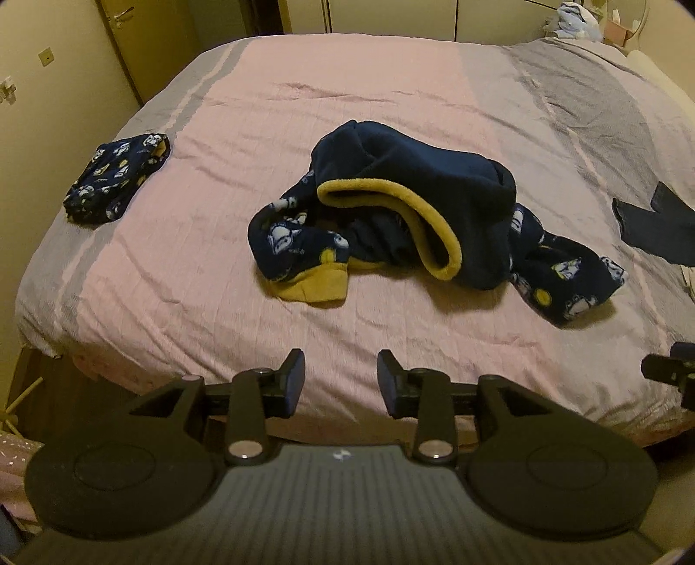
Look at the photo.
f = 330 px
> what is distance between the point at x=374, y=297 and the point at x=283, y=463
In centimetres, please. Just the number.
42.0
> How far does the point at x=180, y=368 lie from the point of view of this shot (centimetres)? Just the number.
46.7
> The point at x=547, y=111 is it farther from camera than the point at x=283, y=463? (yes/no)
Yes
